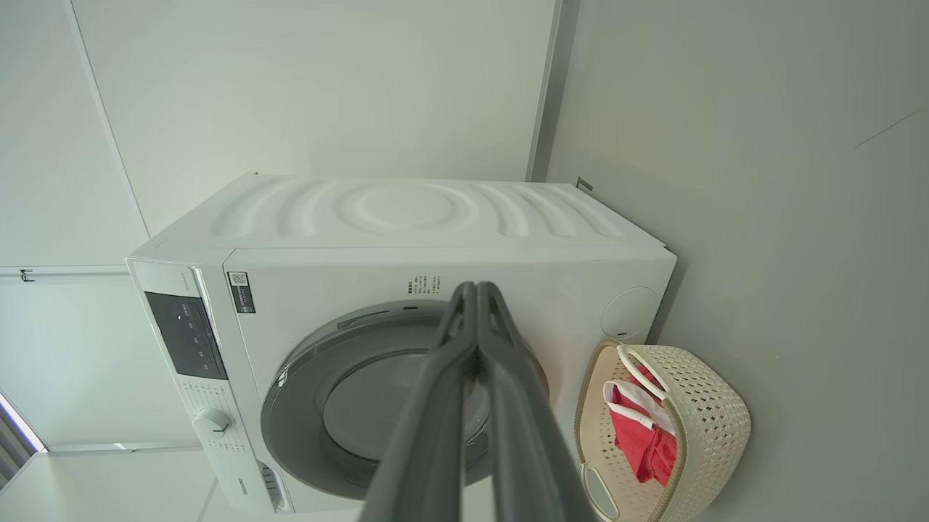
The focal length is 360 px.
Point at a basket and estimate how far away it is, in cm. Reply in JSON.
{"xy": [705, 407], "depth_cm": 44.3}
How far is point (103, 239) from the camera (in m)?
1.019
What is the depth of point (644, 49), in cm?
69.3
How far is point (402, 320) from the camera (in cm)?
52.5
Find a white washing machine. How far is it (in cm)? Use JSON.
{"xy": [298, 280], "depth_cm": 50.8}
